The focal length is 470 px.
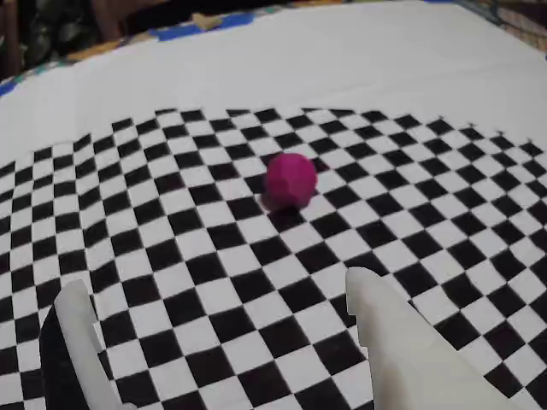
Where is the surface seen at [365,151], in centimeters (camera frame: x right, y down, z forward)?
(4.3, -3.7, 34.8)

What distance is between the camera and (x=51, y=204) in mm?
297

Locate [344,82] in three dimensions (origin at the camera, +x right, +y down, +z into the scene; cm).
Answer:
(3.6, -11.4, 43.7)

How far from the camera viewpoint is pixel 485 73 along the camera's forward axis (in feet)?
1.537

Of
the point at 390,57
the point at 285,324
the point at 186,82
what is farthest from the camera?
the point at 390,57

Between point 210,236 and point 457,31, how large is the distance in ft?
1.557

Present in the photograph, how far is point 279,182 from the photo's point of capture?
28.4cm

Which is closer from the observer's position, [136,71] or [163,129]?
[163,129]

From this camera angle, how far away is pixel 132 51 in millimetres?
503

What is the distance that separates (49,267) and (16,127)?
0.728 ft

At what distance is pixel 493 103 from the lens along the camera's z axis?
0.416 metres

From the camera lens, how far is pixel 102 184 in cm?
31.5

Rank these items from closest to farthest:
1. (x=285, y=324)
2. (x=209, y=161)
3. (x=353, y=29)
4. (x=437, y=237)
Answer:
(x=285, y=324), (x=437, y=237), (x=209, y=161), (x=353, y=29)

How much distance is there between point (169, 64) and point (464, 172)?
12.71 inches

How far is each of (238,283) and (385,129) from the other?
0.188 meters

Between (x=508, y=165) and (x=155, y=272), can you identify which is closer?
(x=155, y=272)

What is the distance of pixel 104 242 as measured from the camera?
0.271 m

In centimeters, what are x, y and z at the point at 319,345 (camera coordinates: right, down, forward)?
(0.6, 7.1, 22.1)

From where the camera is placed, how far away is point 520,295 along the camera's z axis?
0.795ft

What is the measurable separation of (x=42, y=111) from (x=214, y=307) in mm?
319

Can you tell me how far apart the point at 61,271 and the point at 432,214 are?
0.240 m

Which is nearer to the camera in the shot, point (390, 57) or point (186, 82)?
point (186, 82)

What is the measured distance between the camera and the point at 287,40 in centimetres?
51.4
